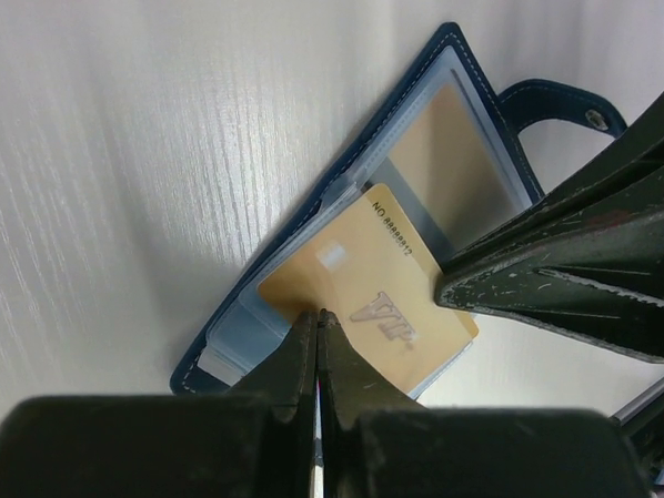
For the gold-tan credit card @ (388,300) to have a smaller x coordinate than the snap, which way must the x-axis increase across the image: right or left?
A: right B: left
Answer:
A
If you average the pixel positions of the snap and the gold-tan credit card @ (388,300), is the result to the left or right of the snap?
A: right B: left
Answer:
B
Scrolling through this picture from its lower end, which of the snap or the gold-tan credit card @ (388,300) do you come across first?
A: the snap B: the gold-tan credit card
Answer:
B
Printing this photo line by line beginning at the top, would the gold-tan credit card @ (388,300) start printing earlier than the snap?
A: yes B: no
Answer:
B
